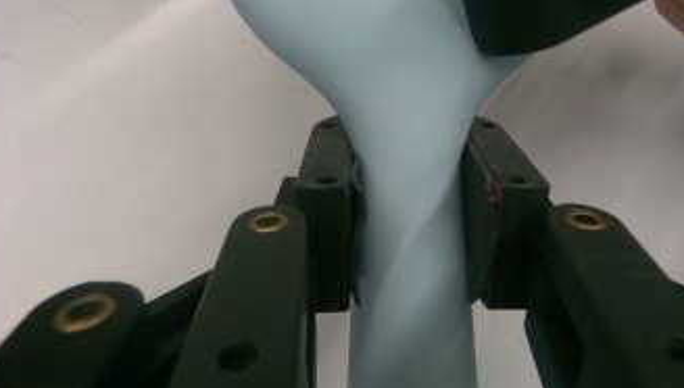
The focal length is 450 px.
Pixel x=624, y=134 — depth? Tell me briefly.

About 17.8cm.

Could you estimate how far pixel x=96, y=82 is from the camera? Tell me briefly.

Close to 18.9cm.

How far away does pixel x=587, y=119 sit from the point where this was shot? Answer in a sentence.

That's 18.1cm.

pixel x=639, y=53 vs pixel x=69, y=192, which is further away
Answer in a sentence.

Pixel x=639, y=53 is further away.

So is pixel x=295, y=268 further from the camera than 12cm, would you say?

No

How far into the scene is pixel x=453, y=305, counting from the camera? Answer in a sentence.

I'd say 9.1cm.

